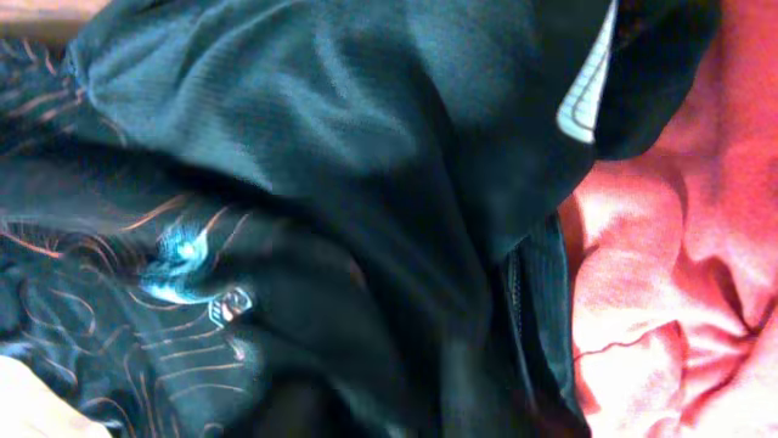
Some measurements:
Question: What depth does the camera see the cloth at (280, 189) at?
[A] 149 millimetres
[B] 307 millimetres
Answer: [A] 149 millimetres

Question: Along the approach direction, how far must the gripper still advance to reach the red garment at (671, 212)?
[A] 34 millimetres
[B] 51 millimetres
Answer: [A] 34 millimetres

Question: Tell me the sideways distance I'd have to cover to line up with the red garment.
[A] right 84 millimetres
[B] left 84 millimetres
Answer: [A] right 84 millimetres

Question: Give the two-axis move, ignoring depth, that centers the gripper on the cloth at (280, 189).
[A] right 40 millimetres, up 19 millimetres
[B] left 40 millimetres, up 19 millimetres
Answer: [B] left 40 millimetres, up 19 millimetres

